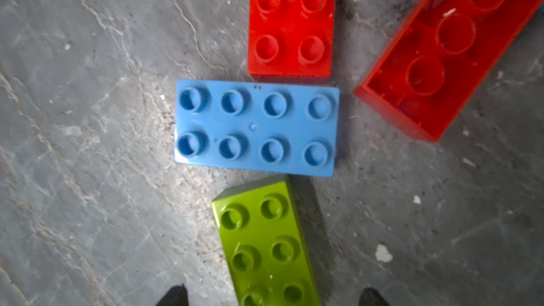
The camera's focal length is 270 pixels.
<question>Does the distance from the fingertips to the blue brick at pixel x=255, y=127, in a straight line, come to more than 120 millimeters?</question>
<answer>No.</answer>
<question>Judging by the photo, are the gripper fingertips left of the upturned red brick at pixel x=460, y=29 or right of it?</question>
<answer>Left.</answer>
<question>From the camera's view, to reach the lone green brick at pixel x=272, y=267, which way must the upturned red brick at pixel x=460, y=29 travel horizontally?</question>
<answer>Left.</answer>
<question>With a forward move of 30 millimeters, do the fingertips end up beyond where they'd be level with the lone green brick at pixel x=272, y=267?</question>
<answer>Yes.</answer>
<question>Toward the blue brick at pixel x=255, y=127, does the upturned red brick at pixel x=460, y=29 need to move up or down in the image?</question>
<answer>Down.</answer>
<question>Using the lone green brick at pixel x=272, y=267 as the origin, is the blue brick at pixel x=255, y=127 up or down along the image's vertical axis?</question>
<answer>Up.</answer>
